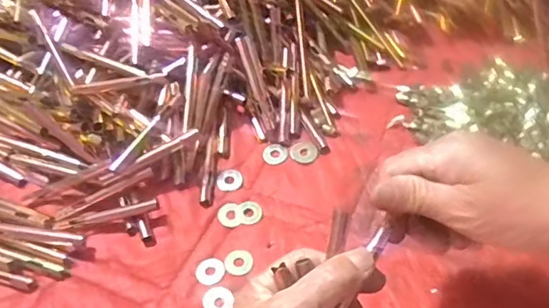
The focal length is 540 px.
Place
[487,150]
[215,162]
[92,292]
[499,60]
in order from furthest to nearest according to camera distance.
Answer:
[499,60] > [215,162] > [92,292] > [487,150]

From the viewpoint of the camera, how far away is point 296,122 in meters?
0.495

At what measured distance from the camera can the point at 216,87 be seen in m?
0.487

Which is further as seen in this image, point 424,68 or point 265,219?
point 424,68

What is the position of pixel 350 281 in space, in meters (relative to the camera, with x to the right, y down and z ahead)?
(0.041, 0.068, 0.288)

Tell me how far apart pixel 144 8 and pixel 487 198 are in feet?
1.150

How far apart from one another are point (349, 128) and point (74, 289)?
268 mm

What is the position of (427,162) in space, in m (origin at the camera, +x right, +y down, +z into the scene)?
(0.086, 0.005, 0.305)

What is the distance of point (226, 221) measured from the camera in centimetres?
44.5

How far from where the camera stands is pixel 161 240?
43.4 centimetres

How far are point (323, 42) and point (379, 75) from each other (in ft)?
0.209

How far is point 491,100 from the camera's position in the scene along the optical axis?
48.0 centimetres

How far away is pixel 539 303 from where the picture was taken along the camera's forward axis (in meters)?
0.397

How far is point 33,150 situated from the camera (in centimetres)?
47.0

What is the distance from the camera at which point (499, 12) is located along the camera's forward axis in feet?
1.811

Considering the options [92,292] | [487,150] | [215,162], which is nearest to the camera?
[487,150]

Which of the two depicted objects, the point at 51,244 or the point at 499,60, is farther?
the point at 499,60

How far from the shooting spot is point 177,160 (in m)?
0.463

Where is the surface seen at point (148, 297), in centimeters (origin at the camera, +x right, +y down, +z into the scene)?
(-9.5, 10.9, 40.9)

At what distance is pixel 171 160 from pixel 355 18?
0.245 meters

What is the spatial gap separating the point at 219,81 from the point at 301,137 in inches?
3.51

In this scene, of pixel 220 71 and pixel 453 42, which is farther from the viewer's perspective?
pixel 453 42

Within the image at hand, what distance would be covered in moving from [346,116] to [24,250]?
297 mm
